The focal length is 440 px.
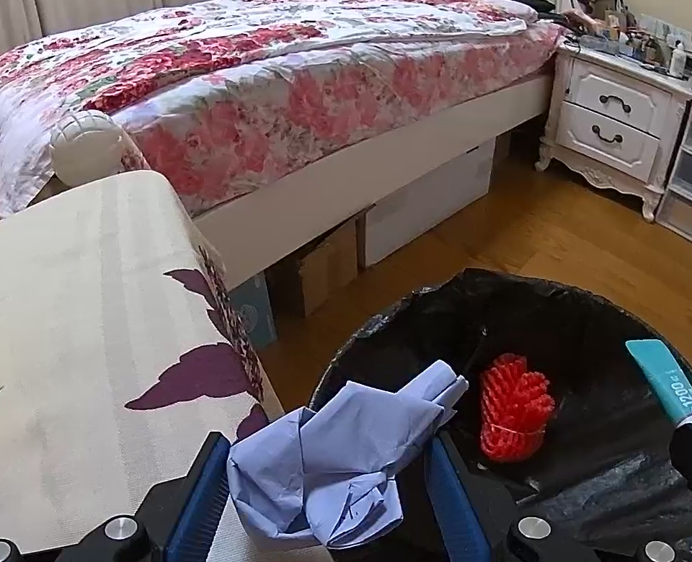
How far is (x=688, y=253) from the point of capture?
4.240ft

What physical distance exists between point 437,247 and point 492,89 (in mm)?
505

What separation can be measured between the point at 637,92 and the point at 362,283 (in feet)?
3.961

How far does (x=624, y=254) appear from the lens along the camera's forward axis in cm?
126.7

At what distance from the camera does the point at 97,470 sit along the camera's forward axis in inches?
4.95

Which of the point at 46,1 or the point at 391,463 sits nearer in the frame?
the point at 391,463

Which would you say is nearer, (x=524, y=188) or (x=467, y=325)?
(x=467, y=325)

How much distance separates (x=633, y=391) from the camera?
0.856 ft

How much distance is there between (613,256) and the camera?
49.49 inches

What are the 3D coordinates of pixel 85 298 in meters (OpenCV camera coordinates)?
(-0.129, 0.006, 0.195)

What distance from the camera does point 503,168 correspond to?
1675 mm

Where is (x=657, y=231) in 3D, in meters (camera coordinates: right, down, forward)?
(1.181, -0.224, 1.387)

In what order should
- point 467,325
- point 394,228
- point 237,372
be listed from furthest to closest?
point 394,228 > point 467,325 > point 237,372

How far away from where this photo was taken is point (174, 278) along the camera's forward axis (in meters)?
0.207

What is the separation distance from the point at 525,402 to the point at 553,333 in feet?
0.178

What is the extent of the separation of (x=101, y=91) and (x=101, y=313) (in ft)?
1.637

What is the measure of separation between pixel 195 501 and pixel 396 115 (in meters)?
0.921

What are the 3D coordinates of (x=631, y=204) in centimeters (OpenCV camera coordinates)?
(115.5, -34.4, 152.4)

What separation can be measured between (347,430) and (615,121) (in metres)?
1.710

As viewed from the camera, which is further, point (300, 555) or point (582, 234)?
point (582, 234)

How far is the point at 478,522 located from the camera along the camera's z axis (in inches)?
2.89

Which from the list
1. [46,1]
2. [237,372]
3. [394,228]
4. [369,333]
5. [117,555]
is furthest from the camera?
[46,1]

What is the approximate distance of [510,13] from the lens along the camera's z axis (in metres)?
1.229
